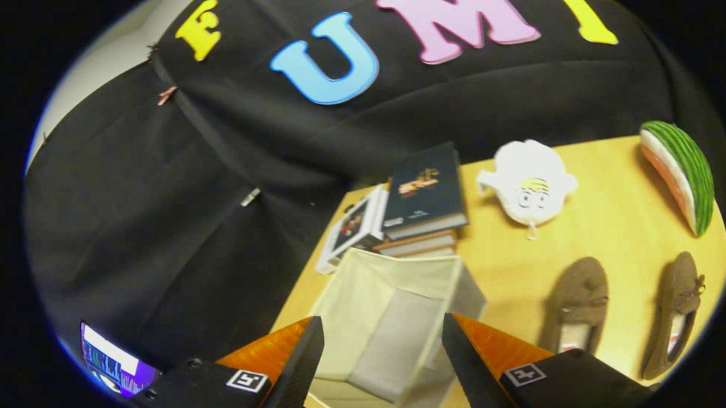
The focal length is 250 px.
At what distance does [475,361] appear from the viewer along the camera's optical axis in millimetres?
78

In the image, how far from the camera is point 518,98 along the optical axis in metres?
0.533

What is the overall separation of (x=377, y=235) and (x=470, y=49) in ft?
1.979

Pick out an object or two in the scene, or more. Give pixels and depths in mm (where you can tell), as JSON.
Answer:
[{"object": "light wooden table", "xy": [618, 233]}, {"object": "plush toy", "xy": [531, 183], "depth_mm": 361}, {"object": "watermelon-slice cushion", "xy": [681, 172]}]

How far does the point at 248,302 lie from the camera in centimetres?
92.5

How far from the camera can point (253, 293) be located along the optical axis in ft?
3.135

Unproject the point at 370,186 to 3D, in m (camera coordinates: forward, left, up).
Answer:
(0.967, -0.027, 0.080)

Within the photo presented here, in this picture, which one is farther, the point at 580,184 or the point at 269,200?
the point at 269,200

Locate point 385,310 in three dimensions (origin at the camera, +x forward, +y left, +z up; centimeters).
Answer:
(44.4, -4.1, -24.2)

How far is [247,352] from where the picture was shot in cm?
8.7

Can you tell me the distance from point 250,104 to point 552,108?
3.386 feet

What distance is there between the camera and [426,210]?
0.435 m

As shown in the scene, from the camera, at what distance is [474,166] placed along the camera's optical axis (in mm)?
627

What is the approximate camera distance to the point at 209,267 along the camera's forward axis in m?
0.882

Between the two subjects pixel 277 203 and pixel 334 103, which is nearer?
pixel 334 103

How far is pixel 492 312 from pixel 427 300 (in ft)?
0.405

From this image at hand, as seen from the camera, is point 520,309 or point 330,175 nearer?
point 520,309

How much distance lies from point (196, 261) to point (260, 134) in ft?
2.184
